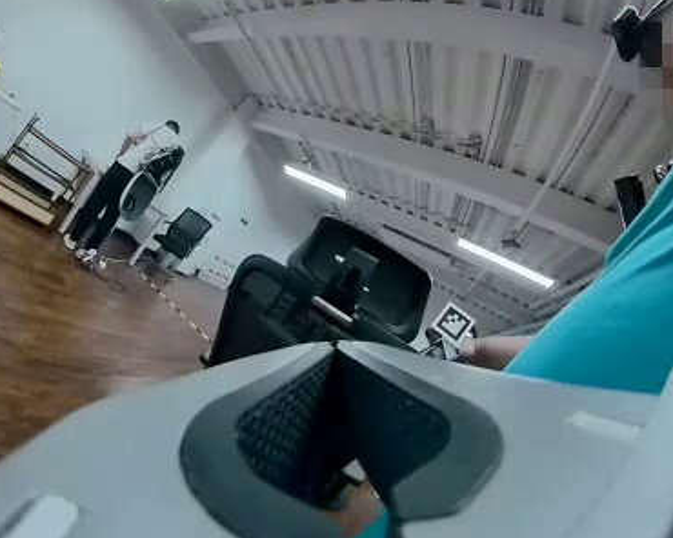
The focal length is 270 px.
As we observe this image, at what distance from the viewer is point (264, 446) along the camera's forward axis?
7.0cm

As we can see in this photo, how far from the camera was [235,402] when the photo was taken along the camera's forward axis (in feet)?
0.22

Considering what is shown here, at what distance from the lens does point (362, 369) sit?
0.300 ft

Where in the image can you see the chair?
(324,293)

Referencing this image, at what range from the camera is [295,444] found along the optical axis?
86mm

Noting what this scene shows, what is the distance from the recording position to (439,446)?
0.206 ft

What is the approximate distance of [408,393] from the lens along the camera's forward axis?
73 millimetres

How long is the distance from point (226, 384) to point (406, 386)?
0.05 meters

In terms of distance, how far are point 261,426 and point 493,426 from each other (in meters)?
0.06

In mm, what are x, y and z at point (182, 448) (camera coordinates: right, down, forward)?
(-31, 40, 49)

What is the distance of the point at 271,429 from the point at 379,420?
0.04 m

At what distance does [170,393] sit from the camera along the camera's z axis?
67 millimetres

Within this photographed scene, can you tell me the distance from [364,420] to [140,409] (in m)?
0.07

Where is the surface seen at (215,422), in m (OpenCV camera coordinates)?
(-0.027, 0.037, 0.058)

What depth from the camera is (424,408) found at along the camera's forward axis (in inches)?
2.68
